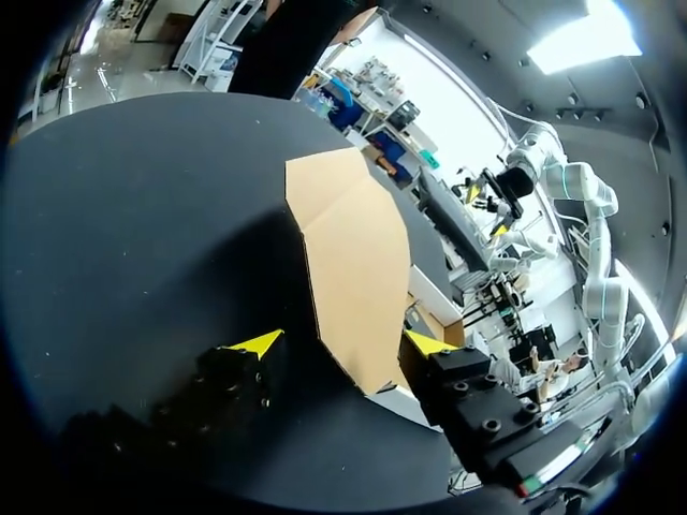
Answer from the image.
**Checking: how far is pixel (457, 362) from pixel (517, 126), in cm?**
The distance is about 516.1 centimeters.

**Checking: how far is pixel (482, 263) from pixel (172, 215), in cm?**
The distance is about 162.8 centimeters.

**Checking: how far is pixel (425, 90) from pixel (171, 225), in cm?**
The distance is about 501.9 centimeters.

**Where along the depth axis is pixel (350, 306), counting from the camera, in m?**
I'd say 0.132 meters.

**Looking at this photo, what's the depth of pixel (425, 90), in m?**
I'd estimate 3.531 meters.

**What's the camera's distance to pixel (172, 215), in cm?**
Pixel (172, 215) sits about 15.3 centimeters away.

